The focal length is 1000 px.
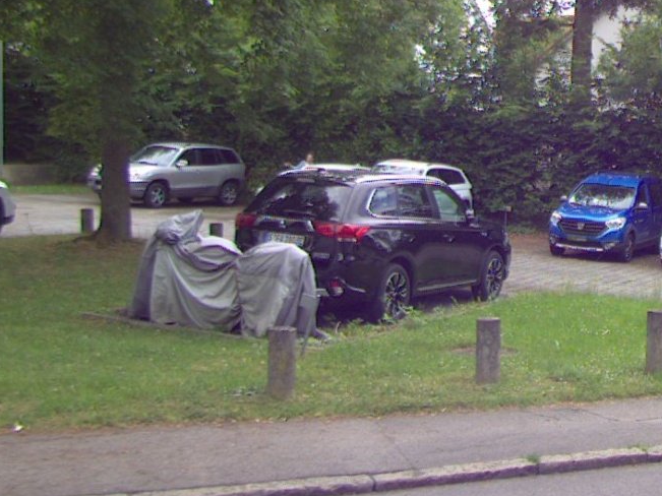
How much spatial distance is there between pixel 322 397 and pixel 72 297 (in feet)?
17.0

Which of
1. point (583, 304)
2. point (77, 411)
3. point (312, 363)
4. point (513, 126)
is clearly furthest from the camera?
point (513, 126)

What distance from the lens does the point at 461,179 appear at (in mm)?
25219

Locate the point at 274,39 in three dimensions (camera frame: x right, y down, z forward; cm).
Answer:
(-73, -283, 1463)

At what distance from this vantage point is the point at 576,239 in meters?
19.9

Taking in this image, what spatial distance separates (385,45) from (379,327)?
889 cm

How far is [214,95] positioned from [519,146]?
1013cm

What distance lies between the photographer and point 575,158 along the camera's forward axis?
25.1 m

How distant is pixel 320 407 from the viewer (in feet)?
25.1

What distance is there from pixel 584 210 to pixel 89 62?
10178 millimetres

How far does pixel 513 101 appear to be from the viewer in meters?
24.6

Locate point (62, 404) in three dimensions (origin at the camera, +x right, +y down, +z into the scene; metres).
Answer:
(-1.75, 1.02, 7.44)

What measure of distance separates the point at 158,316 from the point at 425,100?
53.5ft

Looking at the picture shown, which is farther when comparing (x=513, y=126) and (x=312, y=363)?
(x=513, y=126)

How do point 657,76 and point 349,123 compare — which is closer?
point 657,76

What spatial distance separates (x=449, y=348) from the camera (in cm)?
987

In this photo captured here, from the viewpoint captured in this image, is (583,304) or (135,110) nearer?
(583,304)

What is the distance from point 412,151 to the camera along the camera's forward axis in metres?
27.8

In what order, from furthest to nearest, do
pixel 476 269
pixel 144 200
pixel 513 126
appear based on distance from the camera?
pixel 144 200 → pixel 513 126 → pixel 476 269

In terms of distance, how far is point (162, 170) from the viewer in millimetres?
27860

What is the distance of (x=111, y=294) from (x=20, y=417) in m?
5.29

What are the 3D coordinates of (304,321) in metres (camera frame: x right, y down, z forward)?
(-0.21, 0.68, 9.91)

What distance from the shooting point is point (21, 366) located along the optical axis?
855 centimetres
